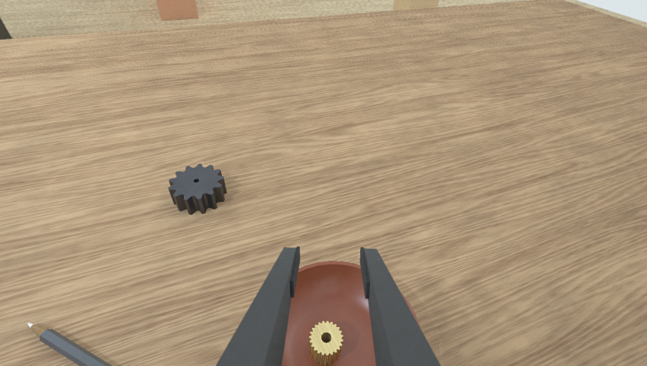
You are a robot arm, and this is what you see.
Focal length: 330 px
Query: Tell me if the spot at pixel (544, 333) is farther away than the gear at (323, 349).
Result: Yep
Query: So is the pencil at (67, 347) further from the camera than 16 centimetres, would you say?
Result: Yep
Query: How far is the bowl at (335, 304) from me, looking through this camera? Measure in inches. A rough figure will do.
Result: Roughly 10 inches from the viewpoint.
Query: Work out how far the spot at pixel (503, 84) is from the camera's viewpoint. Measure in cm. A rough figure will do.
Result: 57 centimetres from the camera.
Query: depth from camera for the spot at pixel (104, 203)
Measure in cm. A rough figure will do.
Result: Somewhere near 33 centimetres.
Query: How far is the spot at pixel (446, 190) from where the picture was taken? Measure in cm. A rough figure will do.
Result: Somewhere near 37 centimetres.
